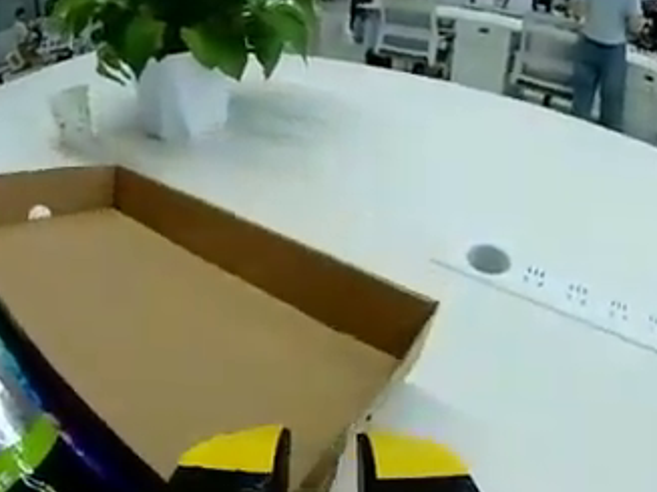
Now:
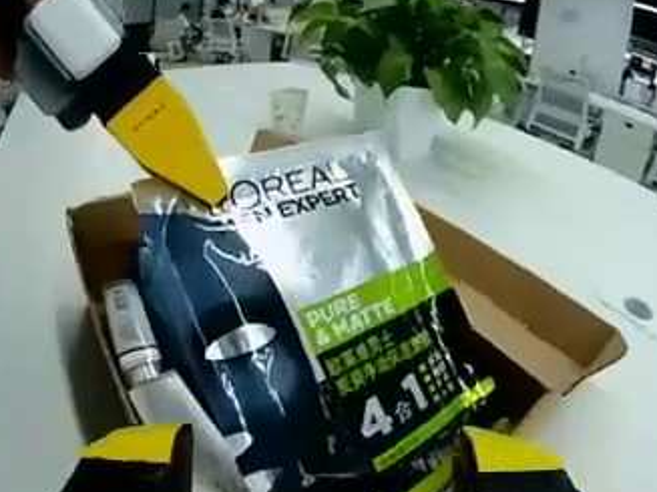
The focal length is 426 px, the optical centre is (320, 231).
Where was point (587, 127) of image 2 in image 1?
[440, 39]
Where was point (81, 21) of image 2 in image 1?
moved
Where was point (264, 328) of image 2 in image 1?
moved
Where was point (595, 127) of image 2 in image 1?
[449, 38]
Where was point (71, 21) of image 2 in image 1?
moved
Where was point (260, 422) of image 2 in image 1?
moved
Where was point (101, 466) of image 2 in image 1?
on the gripper
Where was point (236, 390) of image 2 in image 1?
moved
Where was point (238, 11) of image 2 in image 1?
hidden
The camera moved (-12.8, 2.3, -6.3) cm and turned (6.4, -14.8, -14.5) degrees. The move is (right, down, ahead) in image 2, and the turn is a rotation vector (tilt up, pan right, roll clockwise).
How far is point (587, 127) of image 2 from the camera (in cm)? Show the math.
Match in image 1: (440, 39)
Lens distortion: too large to triangulate
Estimated depth ≈ 268.0 cm
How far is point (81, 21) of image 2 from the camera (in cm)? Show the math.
Match in image 1: it moved, so can't triangulate
Estimated depth ≈ 10.7 cm
